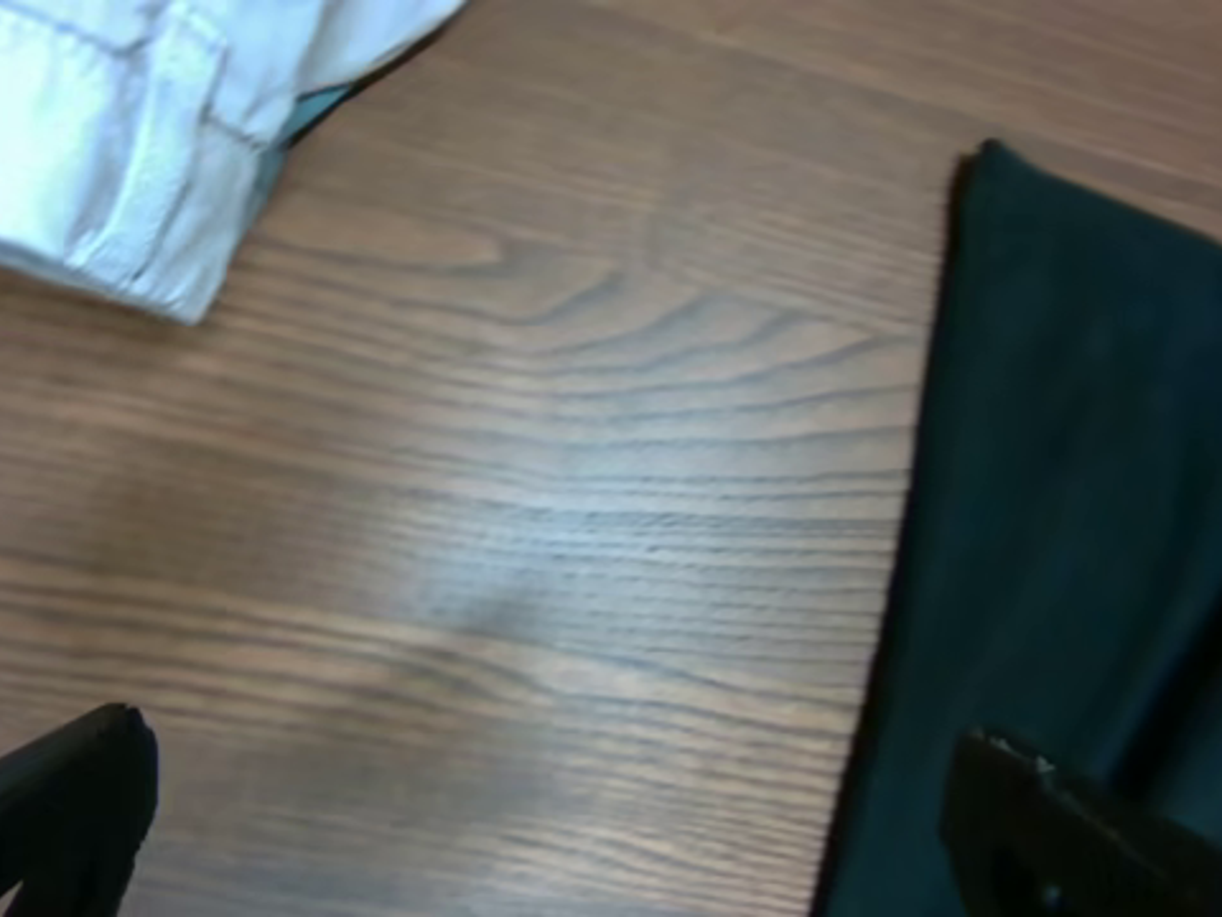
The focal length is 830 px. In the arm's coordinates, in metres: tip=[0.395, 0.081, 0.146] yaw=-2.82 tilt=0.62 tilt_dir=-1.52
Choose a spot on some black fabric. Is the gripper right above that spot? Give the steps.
Black fabric: pixel (1126, 612)
Where the gripper would land: (453, 642)
Error right in the image ≈ 0.237 m
Error up in the image ≈ 0.009 m
Image right, in the arm's axes = (cos(yaw), sin(yaw)) = (cos(-2.82), sin(-2.82)) = (-0.949, -0.316)
Image up, in the arm's axes = (-sin(yaw), cos(yaw)) = (0.316, -0.949)
Move = error right · image right + error up · image up = 0.237 · (-0.949, -0.316) + 0.009 · (0.316, -0.949) = (-0.222, -0.083) m
Target = tip + move = (0.395, 0.081) + (-0.222, -0.083) = (0.173, -0.002) m
Distance to move = √((-0.222)² + (-0.083)²) = 0.237 m
Lined up (within 0.02 m)? 0.237 ≥ 0.02, so no
